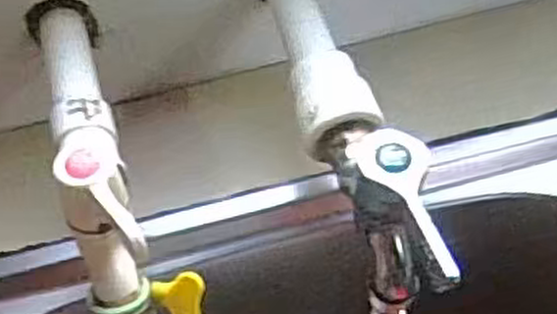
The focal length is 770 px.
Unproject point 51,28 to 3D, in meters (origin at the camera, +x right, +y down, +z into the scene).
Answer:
(-0.121, -0.068, 0.409)

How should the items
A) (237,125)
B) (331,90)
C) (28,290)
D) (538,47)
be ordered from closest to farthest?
(331,90) < (28,290) < (237,125) < (538,47)

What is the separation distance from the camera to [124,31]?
484 millimetres

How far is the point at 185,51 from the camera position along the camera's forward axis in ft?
1.601

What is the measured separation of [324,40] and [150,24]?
0.436 ft

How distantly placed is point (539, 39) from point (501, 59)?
2.9 cm

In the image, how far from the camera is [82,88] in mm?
381

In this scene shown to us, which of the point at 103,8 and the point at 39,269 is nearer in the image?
the point at 39,269

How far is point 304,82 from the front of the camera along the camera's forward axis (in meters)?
0.383

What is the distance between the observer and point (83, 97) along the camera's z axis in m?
0.374

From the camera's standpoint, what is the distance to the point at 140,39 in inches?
19.13

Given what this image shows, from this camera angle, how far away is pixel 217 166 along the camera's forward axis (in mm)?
471

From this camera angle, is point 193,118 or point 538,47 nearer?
point 193,118

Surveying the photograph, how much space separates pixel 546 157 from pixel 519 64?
124 millimetres

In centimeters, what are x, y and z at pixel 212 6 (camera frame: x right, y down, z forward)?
(-4.2, -9.3, 48.4)

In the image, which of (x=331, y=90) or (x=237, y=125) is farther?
(x=237, y=125)

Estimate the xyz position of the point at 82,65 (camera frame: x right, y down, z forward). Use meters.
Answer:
(-0.102, -0.048, 0.397)

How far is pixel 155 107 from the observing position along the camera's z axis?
48.6 cm

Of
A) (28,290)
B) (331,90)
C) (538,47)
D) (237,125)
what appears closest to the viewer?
(331,90)

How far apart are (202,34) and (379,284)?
217 mm

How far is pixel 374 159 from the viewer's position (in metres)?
0.311

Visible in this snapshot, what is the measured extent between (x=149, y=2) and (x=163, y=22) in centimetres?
1.4

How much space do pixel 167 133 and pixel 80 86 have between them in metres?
0.106
